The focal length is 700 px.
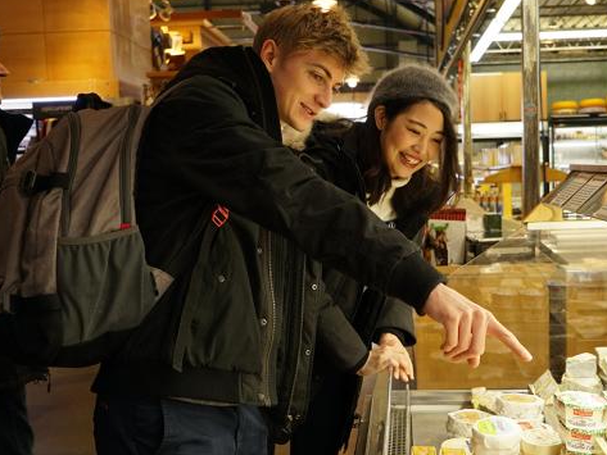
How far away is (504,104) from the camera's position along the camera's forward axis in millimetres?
8271

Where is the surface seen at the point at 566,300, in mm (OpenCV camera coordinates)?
(895, 249, 2323)

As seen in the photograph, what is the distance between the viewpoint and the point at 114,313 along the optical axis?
130 centimetres

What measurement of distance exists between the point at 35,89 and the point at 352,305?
18.4 feet

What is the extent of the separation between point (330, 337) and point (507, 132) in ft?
26.1

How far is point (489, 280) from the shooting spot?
94.8 inches

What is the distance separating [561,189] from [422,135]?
455mm

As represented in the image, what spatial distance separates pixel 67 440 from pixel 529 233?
121 inches

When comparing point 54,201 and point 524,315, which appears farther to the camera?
point 524,315

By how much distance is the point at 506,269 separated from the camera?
7.86ft

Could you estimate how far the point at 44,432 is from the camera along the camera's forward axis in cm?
437

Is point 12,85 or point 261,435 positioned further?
point 12,85

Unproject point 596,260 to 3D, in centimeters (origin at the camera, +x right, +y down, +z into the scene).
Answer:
(101, 12, 235)

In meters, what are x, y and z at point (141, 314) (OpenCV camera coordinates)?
(-0.29, 0.16, 1.32)

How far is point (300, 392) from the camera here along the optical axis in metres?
1.62

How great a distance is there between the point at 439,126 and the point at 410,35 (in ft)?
48.7

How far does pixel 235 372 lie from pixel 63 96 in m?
6.14

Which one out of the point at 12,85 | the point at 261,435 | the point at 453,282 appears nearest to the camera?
the point at 261,435

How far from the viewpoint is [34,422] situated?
4.55 m

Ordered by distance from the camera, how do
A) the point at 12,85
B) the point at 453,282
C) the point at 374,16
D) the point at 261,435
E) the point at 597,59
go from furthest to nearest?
1. the point at 374,16
2. the point at 597,59
3. the point at 12,85
4. the point at 453,282
5. the point at 261,435

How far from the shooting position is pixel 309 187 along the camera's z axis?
116 centimetres

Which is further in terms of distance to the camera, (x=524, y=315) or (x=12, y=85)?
(x=12, y=85)

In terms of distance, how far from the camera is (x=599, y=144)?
1080 centimetres
